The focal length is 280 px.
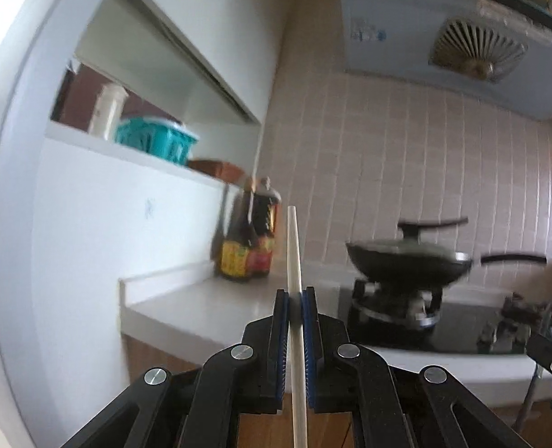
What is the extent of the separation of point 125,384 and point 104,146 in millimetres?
408

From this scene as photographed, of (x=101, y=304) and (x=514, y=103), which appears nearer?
(x=101, y=304)

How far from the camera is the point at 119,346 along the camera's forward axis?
0.39 m

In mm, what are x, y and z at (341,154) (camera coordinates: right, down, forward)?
(217, -232, 893)

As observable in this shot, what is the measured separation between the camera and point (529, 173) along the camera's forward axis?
2.338 ft

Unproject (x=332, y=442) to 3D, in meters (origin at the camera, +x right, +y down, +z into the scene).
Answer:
(0.079, 0.332, 0.321)

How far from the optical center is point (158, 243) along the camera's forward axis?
49.6 cm

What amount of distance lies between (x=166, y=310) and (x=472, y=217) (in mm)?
940

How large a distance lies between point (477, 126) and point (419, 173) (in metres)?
0.32

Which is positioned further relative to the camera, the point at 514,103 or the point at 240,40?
the point at 514,103

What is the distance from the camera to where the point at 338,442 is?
319 millimetres

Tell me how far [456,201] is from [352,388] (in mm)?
945

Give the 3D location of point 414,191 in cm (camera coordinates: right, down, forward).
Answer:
(45.3, -10.8, 83.4)

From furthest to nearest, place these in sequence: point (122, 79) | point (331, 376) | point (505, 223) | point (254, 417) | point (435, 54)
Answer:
point (505, 223) > point (435, 54) > point (122, 79) > point (254, 417) > point (331, 376)

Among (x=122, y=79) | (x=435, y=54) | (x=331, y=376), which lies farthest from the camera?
(x=435, y=54)

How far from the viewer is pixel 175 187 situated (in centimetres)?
52.8

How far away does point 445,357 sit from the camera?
1.133 ft

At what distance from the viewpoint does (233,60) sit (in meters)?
0.62

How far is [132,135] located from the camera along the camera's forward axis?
590 mm

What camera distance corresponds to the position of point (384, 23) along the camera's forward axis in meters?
0.59

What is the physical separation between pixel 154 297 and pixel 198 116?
2.257 ft

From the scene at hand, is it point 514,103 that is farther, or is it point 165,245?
point 514,103

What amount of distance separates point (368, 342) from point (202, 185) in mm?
483
